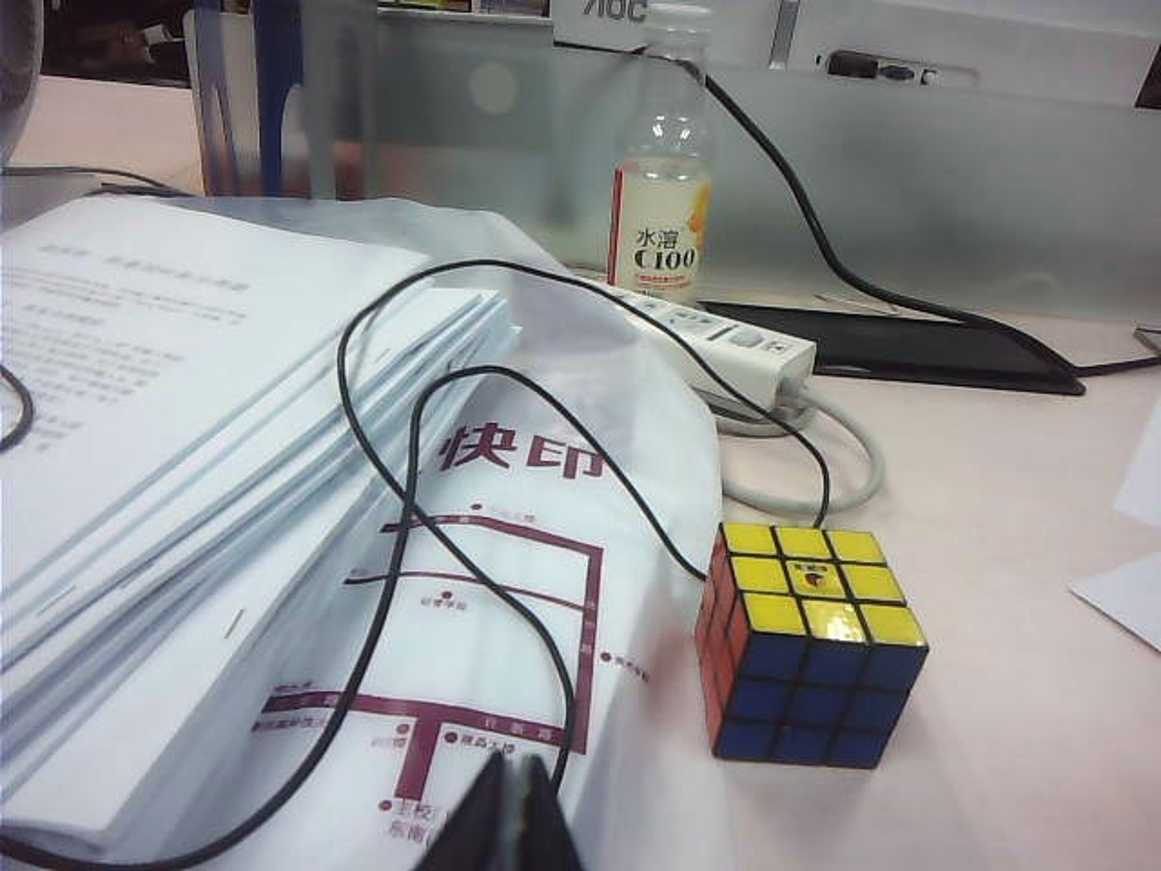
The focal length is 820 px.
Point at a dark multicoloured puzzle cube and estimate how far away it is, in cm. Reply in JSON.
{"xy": [809, 639], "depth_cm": 24.9}
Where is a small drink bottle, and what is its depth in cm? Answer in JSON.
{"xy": [661, 200], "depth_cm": 52.8}
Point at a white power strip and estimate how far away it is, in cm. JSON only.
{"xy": [715, 343], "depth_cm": 46.8}
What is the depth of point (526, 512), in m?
0.331
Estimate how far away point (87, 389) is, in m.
0.287
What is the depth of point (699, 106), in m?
0.520
